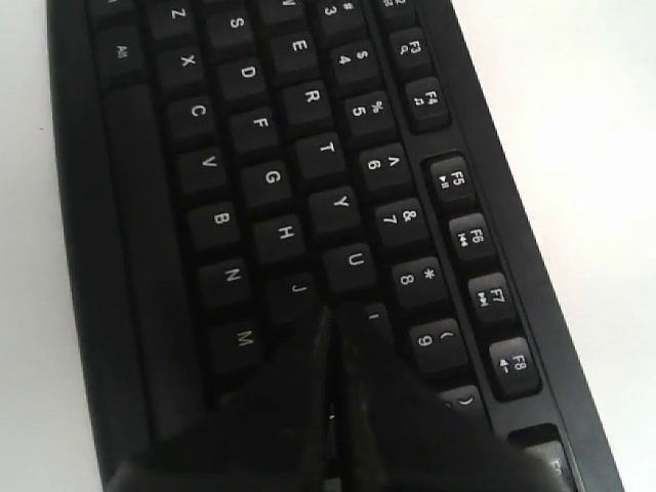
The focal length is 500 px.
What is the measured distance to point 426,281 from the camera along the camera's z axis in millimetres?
151

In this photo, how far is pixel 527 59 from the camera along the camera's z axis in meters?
0.189

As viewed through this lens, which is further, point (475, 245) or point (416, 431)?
point (475, 245)

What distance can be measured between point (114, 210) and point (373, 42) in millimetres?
103

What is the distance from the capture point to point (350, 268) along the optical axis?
153mm

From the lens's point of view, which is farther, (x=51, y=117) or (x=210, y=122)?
(x=51, y=117)

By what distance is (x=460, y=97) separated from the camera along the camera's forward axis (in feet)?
0.550

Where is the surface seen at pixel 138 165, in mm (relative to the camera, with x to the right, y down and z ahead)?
(-61, -20, 165)

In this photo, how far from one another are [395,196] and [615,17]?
0.116 metres

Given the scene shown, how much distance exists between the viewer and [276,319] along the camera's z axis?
15.0 centimetres

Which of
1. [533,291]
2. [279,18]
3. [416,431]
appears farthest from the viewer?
[279,18]

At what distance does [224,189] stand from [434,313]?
75 mm

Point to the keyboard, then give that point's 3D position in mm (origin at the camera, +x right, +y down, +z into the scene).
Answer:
(257, 154), at (-22, -23, 164)

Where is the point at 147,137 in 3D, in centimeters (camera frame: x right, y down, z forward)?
(-5.9, -2.9, 16.6)

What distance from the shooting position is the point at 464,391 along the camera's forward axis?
0.143 m

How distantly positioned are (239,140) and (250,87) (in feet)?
0.063

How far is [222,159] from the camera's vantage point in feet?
0.535

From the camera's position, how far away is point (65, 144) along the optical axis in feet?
0.563
